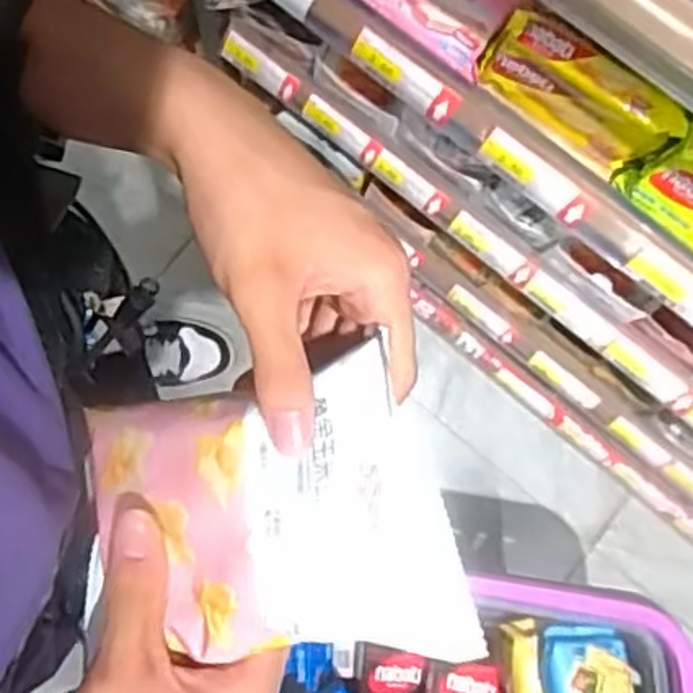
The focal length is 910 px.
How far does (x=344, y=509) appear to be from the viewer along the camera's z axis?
1.137 feet

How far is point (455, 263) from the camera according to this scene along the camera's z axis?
1.15m

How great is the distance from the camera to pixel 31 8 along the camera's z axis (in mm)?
351

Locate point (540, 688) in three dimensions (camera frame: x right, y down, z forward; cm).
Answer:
(21.1, 37.6, 112.8)

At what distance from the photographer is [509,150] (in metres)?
0.70

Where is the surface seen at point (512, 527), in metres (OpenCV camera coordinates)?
(0.251, 0.271, 1.515)

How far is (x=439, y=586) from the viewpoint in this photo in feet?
1.13

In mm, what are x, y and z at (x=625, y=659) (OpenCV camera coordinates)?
(304, 340, 1128)

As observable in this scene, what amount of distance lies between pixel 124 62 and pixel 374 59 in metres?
0.39

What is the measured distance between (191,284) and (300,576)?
1.21 meters

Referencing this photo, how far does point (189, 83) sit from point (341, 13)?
1.282 feet

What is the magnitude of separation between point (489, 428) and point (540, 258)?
28.03 inches

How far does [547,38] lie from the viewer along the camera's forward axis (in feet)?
1.96

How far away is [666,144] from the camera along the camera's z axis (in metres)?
0.61

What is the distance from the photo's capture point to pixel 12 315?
0.42m

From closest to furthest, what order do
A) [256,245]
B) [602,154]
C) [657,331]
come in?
[256,245] → [602,154] → [657,331]

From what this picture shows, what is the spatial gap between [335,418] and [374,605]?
0.07 m

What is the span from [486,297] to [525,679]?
438 mm

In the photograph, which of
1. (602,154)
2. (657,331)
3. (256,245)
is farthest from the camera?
(657,331)

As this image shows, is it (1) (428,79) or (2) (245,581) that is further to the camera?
(1) (428,79)

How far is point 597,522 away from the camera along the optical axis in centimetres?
153.2

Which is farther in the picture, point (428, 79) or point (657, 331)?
point (657, 331)
